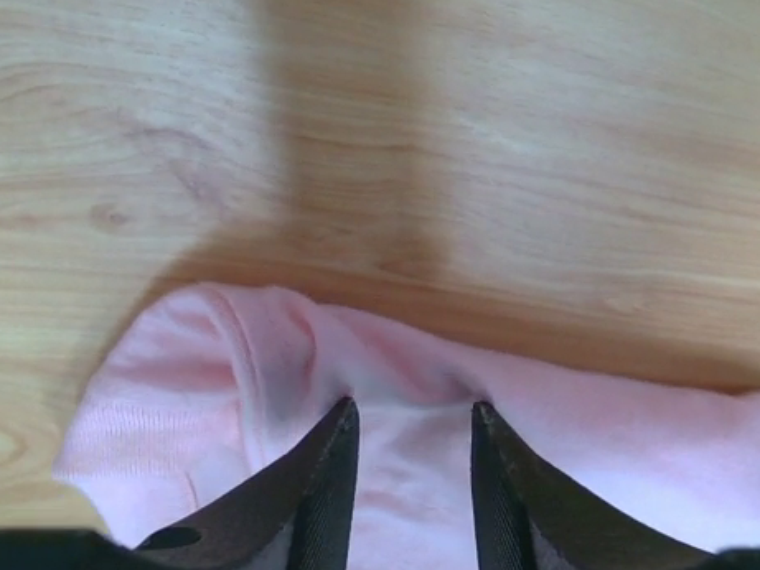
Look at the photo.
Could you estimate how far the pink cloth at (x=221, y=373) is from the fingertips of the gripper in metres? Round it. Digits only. 0.05
